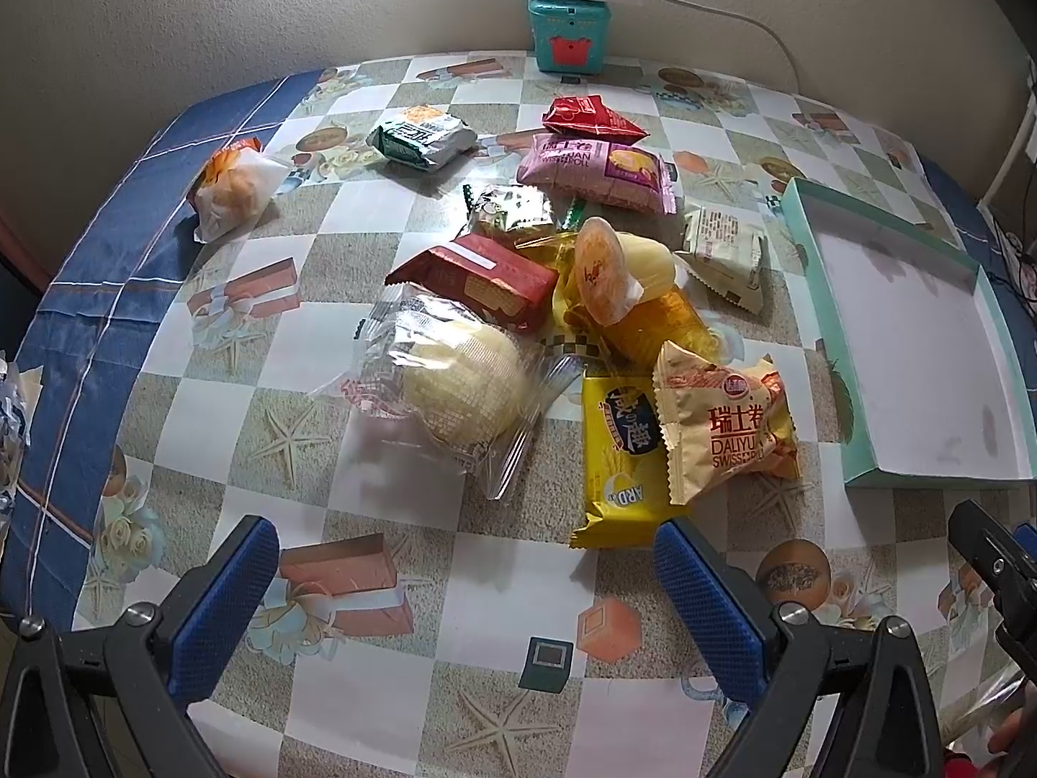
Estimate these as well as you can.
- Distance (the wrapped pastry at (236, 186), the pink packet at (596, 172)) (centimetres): 27.2
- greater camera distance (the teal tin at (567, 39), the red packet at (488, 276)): teal tin
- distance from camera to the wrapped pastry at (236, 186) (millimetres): 294
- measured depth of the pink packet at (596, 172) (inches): 10.1
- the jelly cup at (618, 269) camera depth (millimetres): 168
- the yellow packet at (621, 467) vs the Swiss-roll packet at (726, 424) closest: Swiss-roll packet
